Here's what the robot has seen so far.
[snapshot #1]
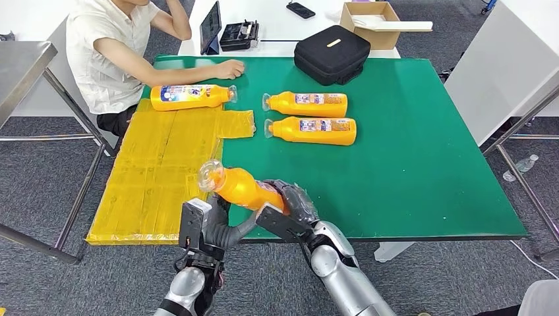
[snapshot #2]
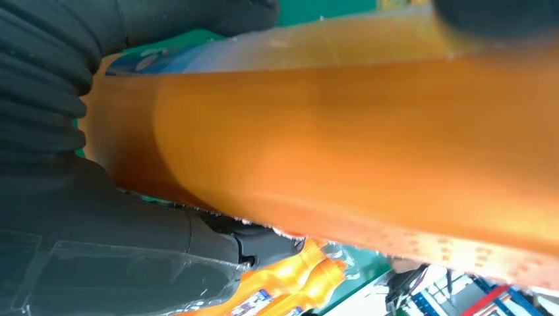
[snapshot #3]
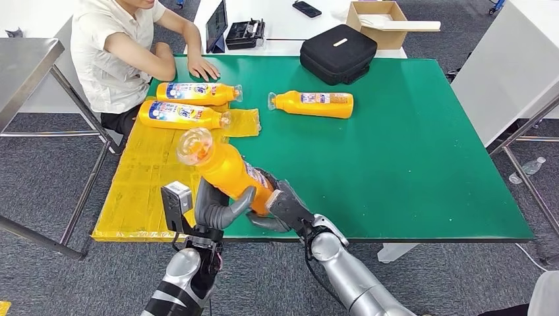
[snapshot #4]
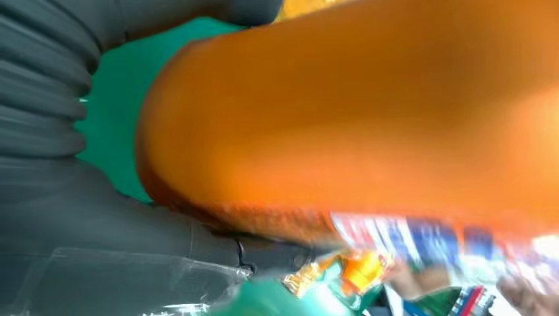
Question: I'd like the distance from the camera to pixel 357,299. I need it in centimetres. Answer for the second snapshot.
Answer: The depth at pixel 357,299 is 73.3 centimeters.

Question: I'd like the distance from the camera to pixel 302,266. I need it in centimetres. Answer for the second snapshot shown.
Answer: From the lens, pixel 302,266 is about 35.9 centimeters away.

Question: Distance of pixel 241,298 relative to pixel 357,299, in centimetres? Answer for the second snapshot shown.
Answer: The segment joining pixel 357,299 and pixel 241,298 has a length of 50.4 centimeters.

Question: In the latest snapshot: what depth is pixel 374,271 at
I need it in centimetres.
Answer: Looking through the camera, pixel 374,271 is about 52.7 centimeters away.

